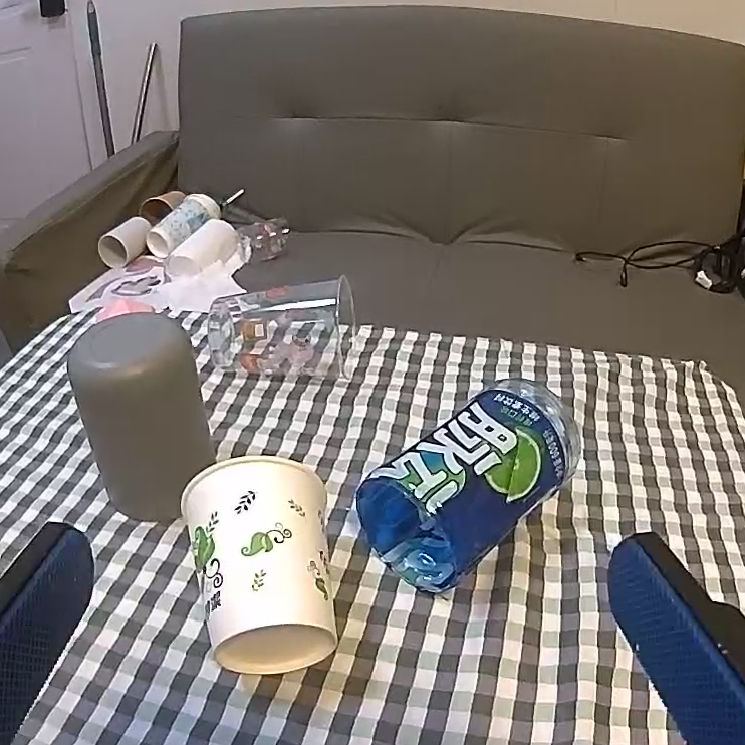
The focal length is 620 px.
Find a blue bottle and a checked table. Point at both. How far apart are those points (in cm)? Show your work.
Blue bottle: pixel (471, 481), depth ≈ 26.6 cm
Checked table: pixel (455, 731), depth ≈ 22.2 cm
Difference in the image plane ≈ 10.2 cm
Depth difference = 26.6 - 22.2 = 4.4 cm
Straight-line distance = sqrt(difference in the image plane^2 + depth difference^2) = sqrt(10.2^2 + 4.4^2) = 11.1 cm
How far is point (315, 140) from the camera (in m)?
1.165
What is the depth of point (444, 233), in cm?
116.7
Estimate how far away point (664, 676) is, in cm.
8.0
